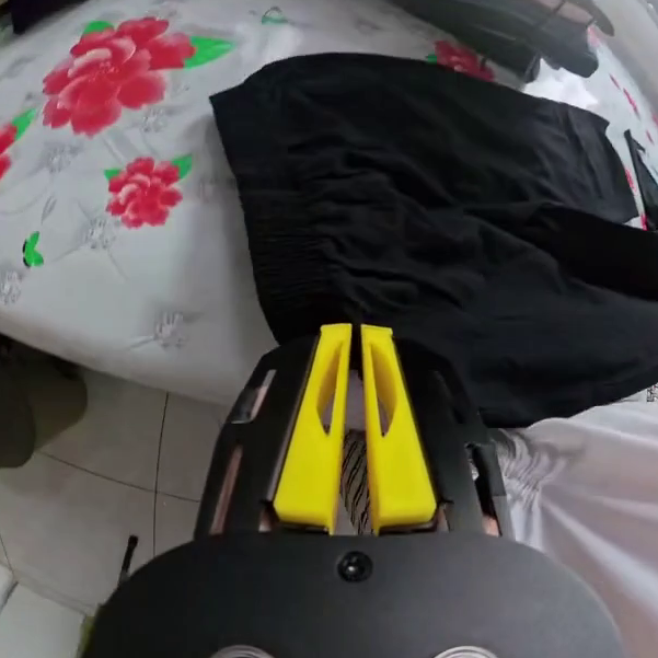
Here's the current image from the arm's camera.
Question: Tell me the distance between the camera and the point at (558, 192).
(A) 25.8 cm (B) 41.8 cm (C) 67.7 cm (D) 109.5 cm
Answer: (B) 41.8 cm

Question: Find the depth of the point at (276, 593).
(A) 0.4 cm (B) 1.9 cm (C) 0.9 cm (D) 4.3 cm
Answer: (D) 4.3 cm

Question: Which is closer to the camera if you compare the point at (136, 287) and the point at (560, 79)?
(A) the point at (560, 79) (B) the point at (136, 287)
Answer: (B) the point at (136, 287)

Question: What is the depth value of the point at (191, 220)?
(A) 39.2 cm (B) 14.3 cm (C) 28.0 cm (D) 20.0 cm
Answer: (C) 28.0 cm

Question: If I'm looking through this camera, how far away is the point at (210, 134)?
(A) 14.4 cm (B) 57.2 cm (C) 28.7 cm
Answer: (C) 28.7 cm

